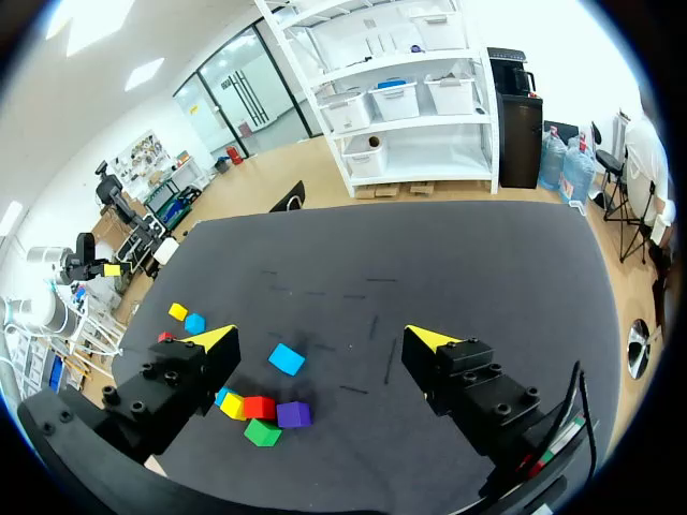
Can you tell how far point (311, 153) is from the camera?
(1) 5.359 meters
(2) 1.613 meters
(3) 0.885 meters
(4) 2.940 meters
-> 4
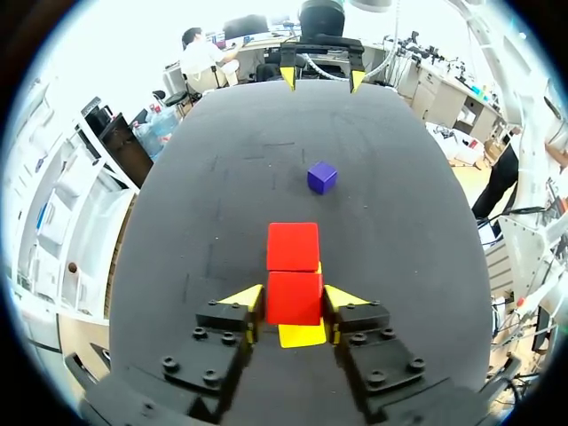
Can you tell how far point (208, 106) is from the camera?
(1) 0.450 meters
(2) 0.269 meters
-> 1
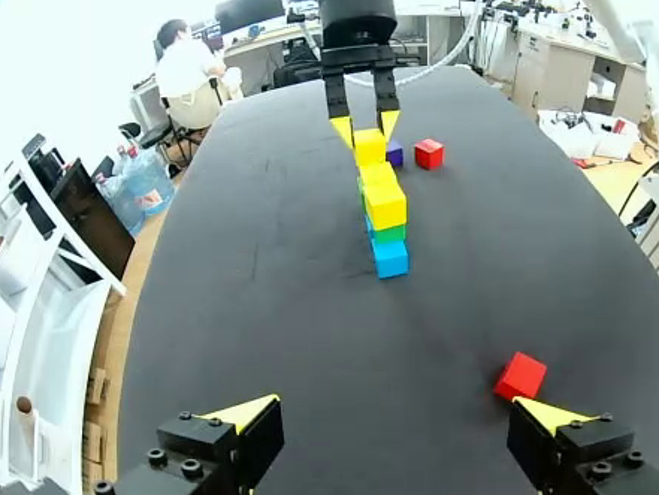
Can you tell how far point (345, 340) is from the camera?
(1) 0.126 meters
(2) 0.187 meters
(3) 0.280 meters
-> 3
